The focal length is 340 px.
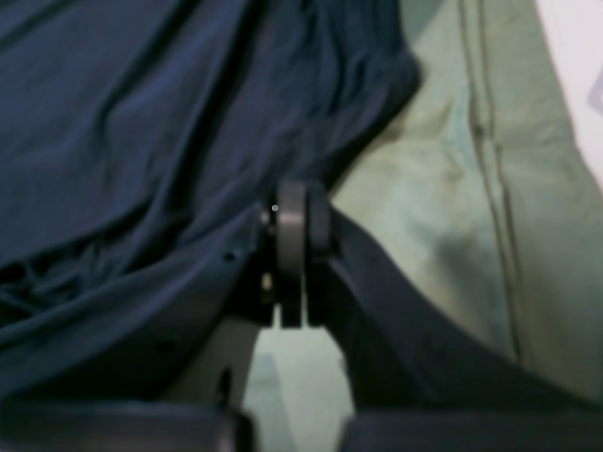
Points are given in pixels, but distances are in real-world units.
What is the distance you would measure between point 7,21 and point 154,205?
0.24m

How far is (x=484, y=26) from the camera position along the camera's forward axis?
0.22 m

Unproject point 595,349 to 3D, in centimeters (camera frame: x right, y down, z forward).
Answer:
(13.9, 5.8, 16.1)

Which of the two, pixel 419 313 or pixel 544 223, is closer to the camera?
pixel 419 313

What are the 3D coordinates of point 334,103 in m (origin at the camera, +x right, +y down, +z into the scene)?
(0.021, -0.077, 0.218)

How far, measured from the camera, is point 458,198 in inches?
7.44

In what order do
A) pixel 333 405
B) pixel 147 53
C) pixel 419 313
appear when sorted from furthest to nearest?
pixel 147 53, pixel 333 405, pixel 419 313

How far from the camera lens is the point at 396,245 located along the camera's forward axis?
0.612ft

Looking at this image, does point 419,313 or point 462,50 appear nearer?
point 419,313

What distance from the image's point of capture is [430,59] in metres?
0.22

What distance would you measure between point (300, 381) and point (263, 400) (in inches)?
0.80

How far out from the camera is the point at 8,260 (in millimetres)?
202

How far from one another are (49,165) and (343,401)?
0.23 metres

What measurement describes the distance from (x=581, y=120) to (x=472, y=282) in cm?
11.8

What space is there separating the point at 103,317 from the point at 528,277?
224 mm

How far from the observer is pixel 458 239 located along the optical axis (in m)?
0.18

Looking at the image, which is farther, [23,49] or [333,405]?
[23,49]

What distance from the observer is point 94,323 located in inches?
7.28

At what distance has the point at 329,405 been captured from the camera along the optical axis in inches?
6.48

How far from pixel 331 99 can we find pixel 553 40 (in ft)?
0.47

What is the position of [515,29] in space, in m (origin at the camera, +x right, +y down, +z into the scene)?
(0.136, -0.125, 0.218)

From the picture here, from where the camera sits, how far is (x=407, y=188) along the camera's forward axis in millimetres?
195

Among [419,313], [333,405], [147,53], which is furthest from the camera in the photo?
[147,53]
